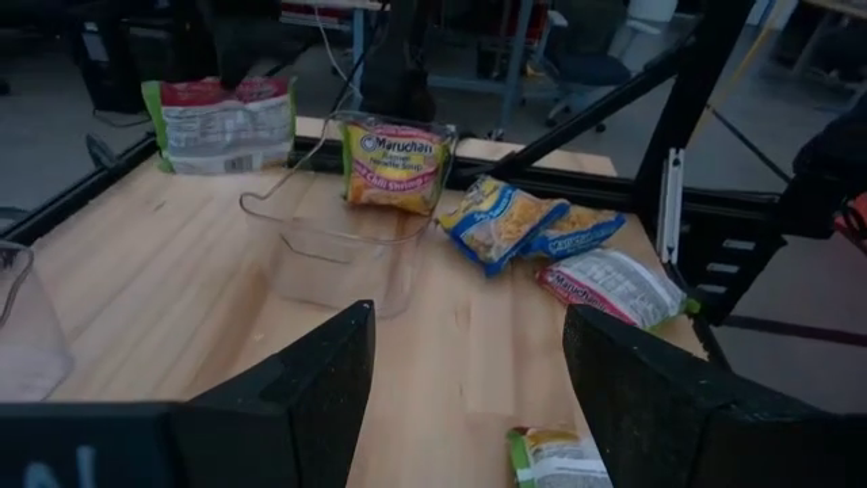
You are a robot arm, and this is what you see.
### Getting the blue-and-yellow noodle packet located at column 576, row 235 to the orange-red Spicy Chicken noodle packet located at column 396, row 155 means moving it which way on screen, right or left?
left

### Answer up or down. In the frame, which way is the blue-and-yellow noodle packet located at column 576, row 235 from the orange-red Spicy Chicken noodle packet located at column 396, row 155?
down

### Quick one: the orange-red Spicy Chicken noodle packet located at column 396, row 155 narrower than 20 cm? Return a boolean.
True

